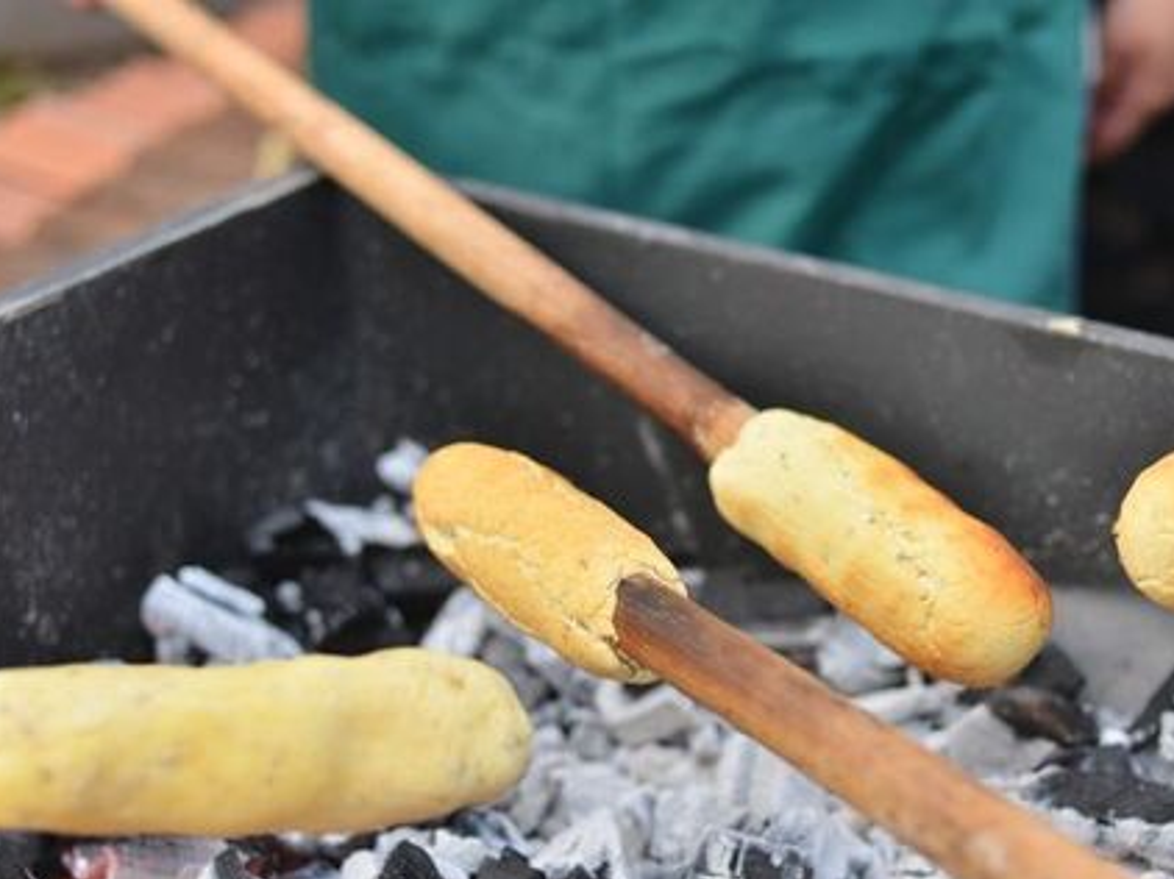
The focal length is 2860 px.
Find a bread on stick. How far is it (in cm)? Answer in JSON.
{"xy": [240, 744], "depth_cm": 79.1}
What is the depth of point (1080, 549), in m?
1.076
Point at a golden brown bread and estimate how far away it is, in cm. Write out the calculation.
Position in the image: (883, 546)
Opposite edges: (735, 443), (1033, 652)
Apparent size = √((1033 - 735)² + (652 - 443)²) = 364 px
Physical size ≈ 11.1 cm
Depth = focal length × physical size / apparent size = 2860 × 11.1 / 364 = 87.2 cm
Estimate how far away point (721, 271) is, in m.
1.130
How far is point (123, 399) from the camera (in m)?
1.102
